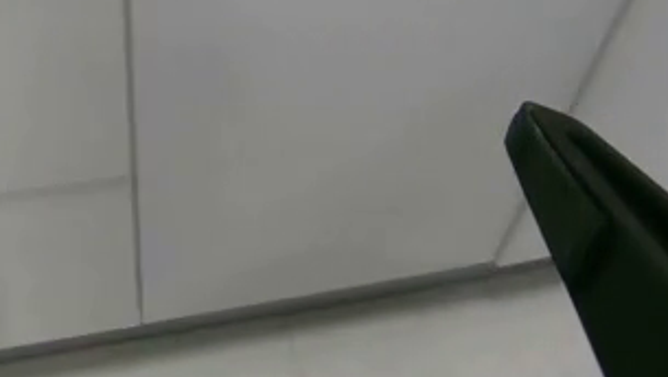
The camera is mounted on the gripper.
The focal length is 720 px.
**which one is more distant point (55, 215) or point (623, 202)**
point (55, 215)

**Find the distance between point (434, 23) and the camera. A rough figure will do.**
54 centimetres

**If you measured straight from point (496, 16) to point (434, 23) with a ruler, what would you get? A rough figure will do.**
5 centimetres

